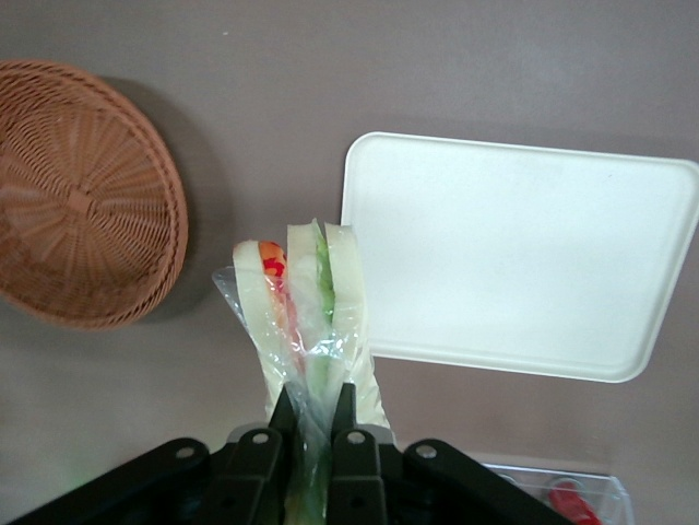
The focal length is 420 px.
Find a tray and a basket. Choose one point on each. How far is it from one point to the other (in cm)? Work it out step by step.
Tray: at (513, 252), depth ≈ 48.7 cm
Basket: at (76, 209), depth ≈ 50.3 cm
Gap across the image ≈ 51.8 cm
Depth gap = 50.3 - 48.7 = 1.6 cm
Total distance = √(gap across the image² + depth gap²) = √(51.8² + 1.6²) = 51.8 cm
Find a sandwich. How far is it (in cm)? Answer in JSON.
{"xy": [307, 296], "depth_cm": 16.7}
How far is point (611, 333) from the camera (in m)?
0.510
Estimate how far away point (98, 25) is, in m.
0.450
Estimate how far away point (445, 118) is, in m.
0.450
